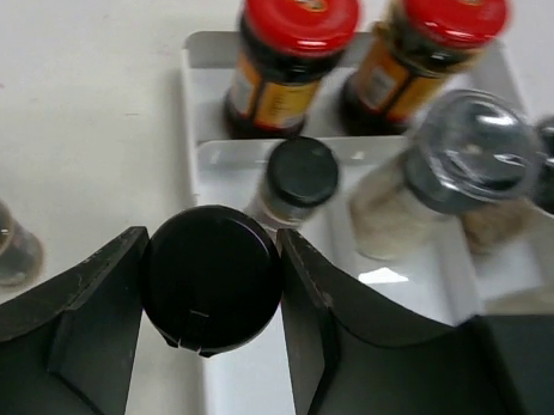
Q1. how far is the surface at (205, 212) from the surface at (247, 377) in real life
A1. 20.3 centimetres

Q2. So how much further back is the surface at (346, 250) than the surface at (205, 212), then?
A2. 19.6 centimetres

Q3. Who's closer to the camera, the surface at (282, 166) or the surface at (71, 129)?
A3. The surface at (282, 166)

